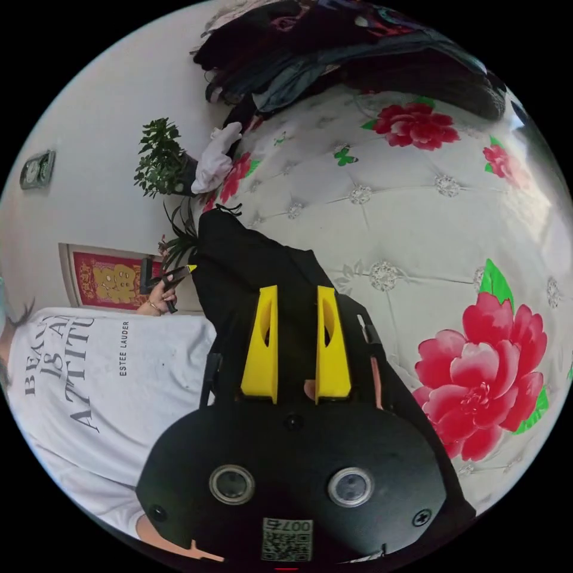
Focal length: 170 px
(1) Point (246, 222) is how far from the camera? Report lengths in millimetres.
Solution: 371 millimeters
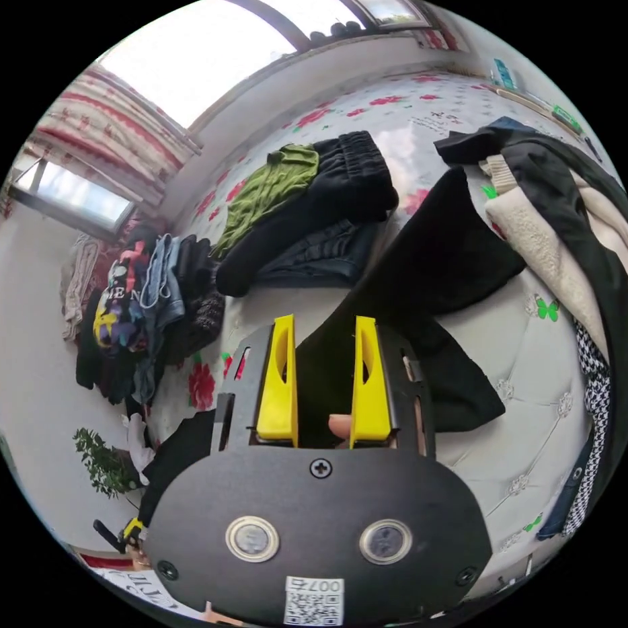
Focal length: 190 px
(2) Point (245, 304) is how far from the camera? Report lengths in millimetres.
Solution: 391 millimeters
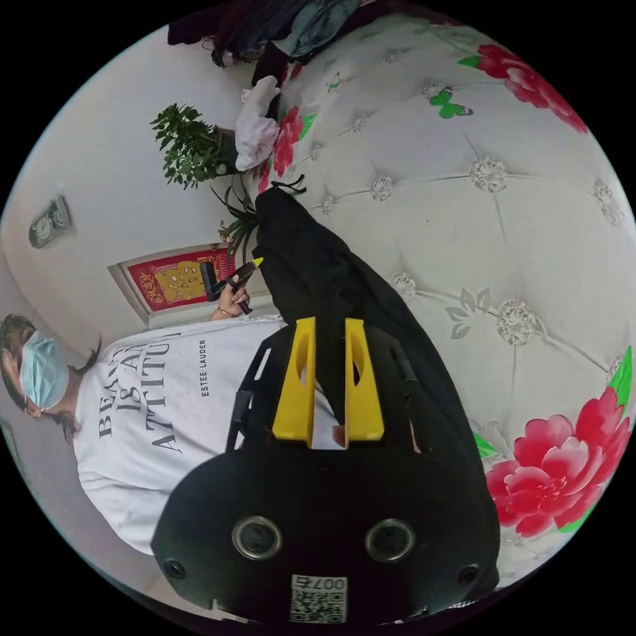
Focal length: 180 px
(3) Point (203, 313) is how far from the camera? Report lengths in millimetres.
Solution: 1657 millimeters
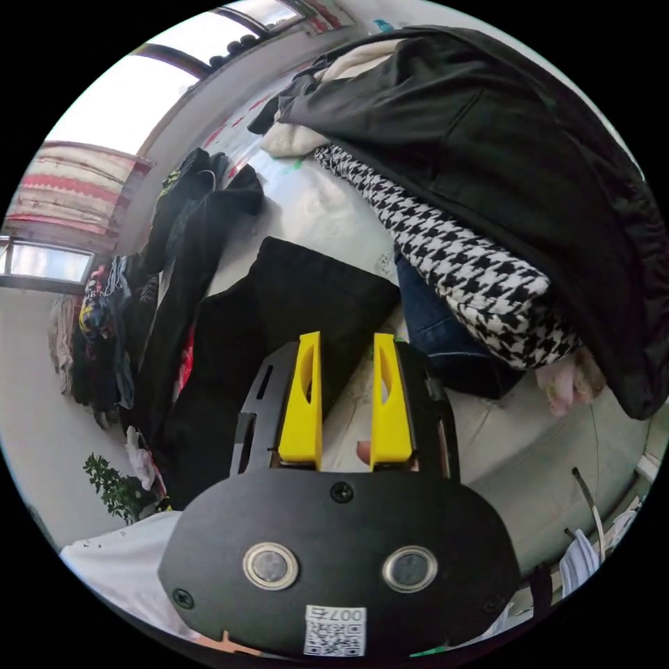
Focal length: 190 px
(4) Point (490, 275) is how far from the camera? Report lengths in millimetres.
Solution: 67 millimeters
